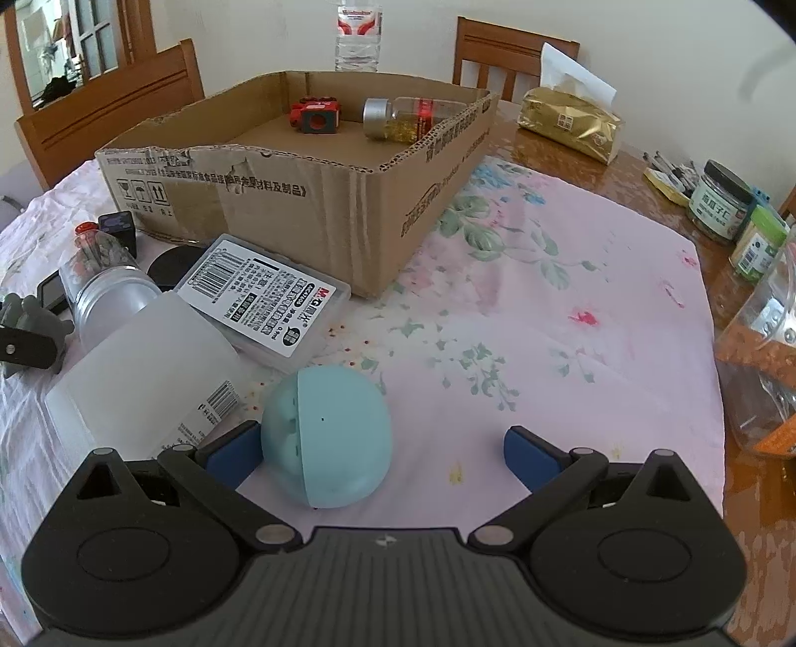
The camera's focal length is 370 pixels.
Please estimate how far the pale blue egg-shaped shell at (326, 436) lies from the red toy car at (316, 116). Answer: 324 millimeters
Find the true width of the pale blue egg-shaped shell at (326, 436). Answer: 45 millimeters
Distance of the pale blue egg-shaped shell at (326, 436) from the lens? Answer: 113 millimeters
